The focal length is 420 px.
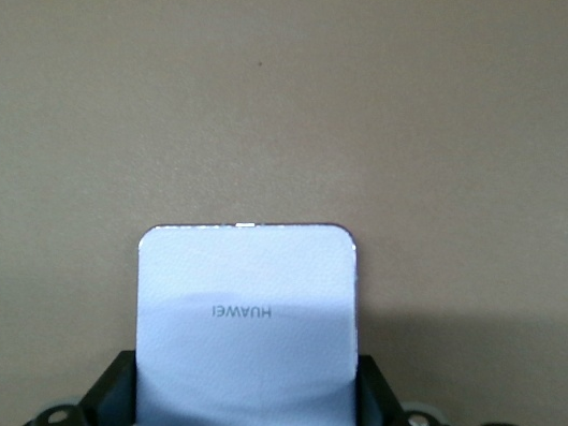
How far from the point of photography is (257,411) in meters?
0.13

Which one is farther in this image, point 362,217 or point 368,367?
point 362,217

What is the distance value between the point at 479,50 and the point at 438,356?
11.8 centimetres

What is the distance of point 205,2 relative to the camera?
171 millimetres

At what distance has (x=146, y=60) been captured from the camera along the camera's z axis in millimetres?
169

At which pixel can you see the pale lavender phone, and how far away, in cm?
(244, 303), 13.7 cm

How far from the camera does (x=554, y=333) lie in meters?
0.15

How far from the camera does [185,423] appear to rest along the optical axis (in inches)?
5.21

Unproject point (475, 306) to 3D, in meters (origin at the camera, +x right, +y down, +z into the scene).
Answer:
(0.070, 0.034, 0.152)

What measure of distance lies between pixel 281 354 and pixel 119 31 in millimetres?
144

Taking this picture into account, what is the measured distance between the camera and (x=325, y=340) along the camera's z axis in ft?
0.44

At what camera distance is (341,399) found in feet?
0.43

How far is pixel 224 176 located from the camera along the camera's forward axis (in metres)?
0.16

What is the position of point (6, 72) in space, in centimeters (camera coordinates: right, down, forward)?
(-11.6, -5.9, 17.1)

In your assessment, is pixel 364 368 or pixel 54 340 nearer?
pixel 364 368

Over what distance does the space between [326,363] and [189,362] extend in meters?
0.04

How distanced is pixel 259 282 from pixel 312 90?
0.08 metres
